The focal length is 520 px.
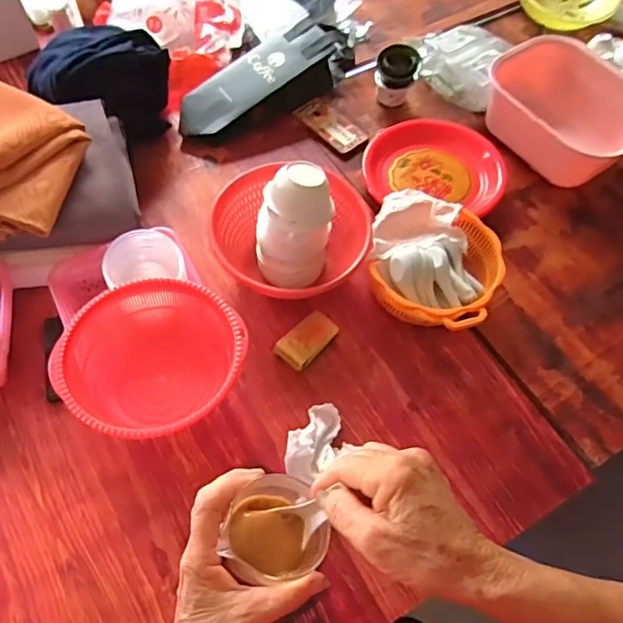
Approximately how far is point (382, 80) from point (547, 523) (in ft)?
3.059

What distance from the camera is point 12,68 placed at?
1.167 m

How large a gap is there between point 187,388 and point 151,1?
0.851m

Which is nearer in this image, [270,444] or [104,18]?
[270,444]

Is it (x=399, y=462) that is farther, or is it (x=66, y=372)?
(x=66, y=372)

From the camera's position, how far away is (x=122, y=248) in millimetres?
765

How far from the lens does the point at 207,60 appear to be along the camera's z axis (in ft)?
3.680

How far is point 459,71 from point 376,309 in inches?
21.47

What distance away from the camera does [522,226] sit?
0.999 metres

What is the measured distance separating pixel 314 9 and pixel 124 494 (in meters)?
1.080

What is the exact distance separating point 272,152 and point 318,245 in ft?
0.894

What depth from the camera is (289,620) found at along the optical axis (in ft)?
2.084

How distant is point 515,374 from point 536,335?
8.3 cm

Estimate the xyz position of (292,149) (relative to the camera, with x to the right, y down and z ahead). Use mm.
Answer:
(-40, -299, 1041)

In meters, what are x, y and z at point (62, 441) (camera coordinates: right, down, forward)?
(-0.376, 0.197, 0.742)

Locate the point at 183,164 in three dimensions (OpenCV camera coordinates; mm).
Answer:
(-252, -277, 1042)

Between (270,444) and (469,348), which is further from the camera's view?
(469,348)

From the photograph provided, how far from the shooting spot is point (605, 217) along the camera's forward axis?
102.4 centimetres

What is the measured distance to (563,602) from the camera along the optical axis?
26.0 centimetres

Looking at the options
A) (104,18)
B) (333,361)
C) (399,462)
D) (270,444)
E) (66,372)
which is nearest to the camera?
(399,462)

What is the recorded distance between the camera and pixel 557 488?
768mm

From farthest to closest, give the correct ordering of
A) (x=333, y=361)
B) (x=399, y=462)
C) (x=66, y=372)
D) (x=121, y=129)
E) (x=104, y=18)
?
1. (x=104, y=18)
2. (x=121, y=129)
3. (x=333, y=361)
4. (x=66, y=372)
5. (x=399, y=462)

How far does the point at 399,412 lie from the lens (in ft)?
2.655
